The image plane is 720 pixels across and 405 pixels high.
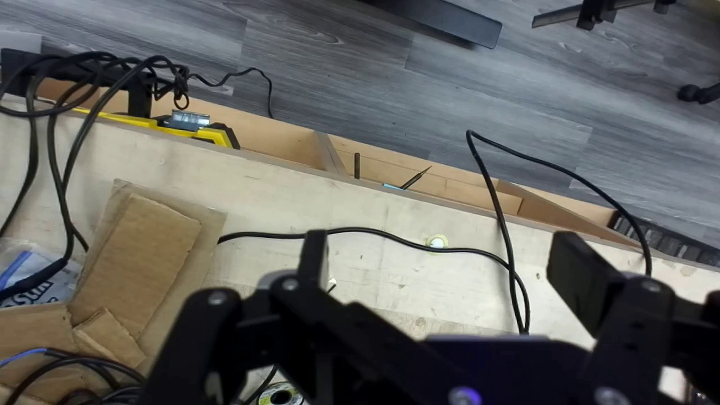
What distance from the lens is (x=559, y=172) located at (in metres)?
1.595

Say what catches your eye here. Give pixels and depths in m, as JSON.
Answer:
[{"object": "light-wood worktop", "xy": [270, 197], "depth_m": 0.431}]

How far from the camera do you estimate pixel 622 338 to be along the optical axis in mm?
88

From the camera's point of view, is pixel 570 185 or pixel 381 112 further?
pixel 570 185

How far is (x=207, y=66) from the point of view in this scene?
51.14 inches

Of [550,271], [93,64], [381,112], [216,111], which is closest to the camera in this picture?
[550,271]

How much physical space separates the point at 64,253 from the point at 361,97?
110.8 centimetres

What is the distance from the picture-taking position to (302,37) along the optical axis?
131.4 centimetres

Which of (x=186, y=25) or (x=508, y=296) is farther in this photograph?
(x=186, y=25)

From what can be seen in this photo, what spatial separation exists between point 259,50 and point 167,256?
1.063 metres

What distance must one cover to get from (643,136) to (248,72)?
1498 millimetres

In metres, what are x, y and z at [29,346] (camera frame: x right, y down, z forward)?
(-0.309, 0.133, 0.383)

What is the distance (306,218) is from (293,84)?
100.8cm

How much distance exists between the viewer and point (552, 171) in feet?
5.220

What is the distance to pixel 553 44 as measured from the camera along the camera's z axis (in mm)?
1456

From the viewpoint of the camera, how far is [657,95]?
157.0cm

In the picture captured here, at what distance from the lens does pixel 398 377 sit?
75 mm

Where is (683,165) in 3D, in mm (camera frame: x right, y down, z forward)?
(1298, -155, 1671)
